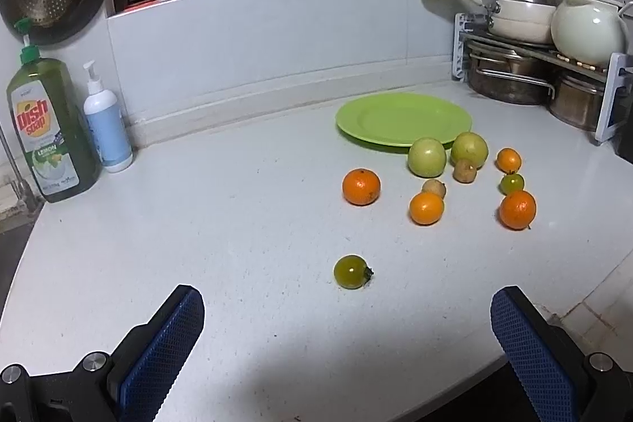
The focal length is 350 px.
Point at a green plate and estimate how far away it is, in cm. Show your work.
Position in the image: (394, 120)
Edge pixels: (336, 120), (471, 120)
Span in pixels = 471 - 336 = 135 px
Physical span ≈ 22.1 cm
Depth = focal length · physical span / span in pixels = 350 · 22.1 / 135 = 57.3 cm
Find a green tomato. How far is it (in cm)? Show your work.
Position in the image: (352, 273)
Edge pixels: (341, 258), (361, 286)
Span in pixels = √((361 - 341)² + (286 - 258)²) = 34 px
Physical span ≈ 2.9 cm
Depth = focal length · physical span / span in pixels = 350 · 2.9 / 34 = 29.9 cm
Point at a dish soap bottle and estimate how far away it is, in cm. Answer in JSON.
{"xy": [101, 107], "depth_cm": 42.4}
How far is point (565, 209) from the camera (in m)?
0.362
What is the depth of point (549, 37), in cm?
57.2
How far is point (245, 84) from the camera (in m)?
0.613
